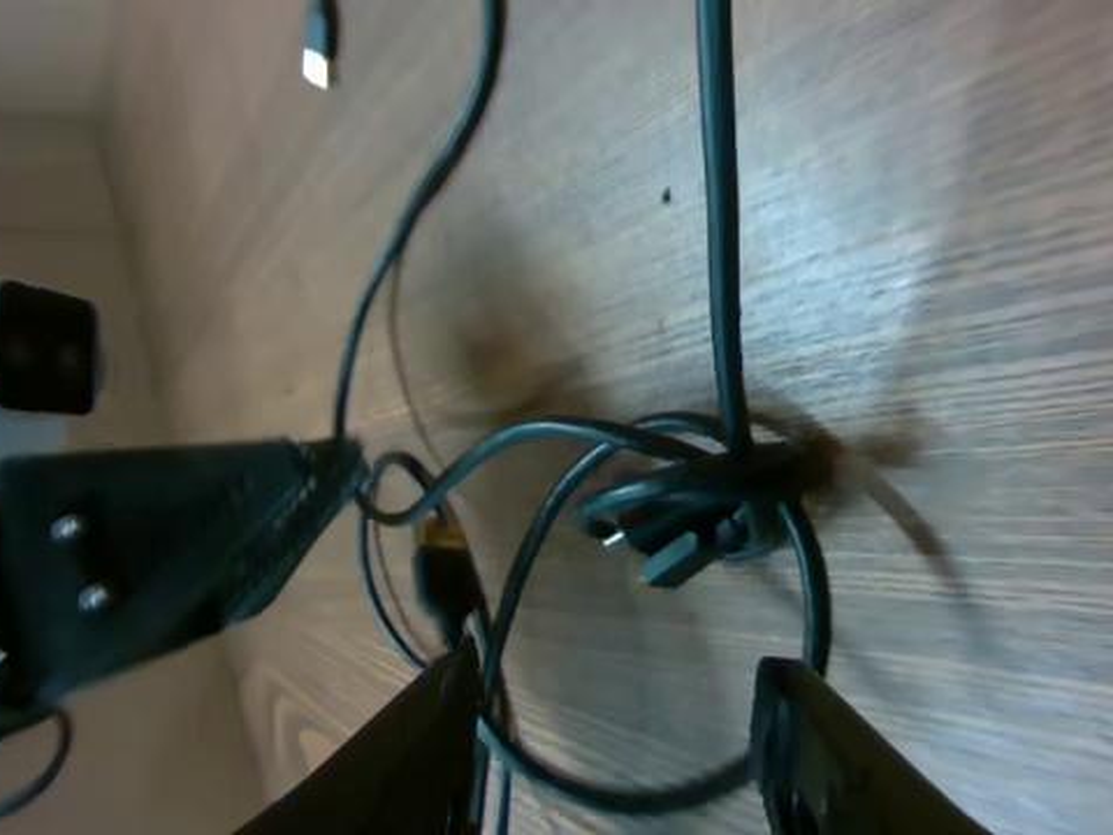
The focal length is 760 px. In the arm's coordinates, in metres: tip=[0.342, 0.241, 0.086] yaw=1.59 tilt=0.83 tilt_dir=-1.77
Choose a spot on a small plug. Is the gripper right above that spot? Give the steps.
Small plug: pixel (325, 45)
Where the gripper would land: (958, 498)
Error right in the image ≈ -0.288 m
Error up in the image ≈ 0.128 m
Image right, in the arm's axes = (cos(yaw), sin(yaw)) = (cos(1.59), sin(1.59)) = (-0.019, 1.000)
Image up, in the arm's axes = (-sin(yaw), cos(yaw)) = (-1.000, -0.019)
Move = error right · image right + error up · image up = -0.288 · (-0.019, 1.000) + 0.128 · (-1.000, -0.019) = (-0.123, -0.290) m
New position = tip + move = (0.342, 0.241) + (-0.123, -0.290) = (0.219, -0.049) m
Distance to move = √((-0.123)² + (-0.290)²) = 0.315 m
Lined up (within 0.02 m)? 0.315 ≥ 0.02, so no
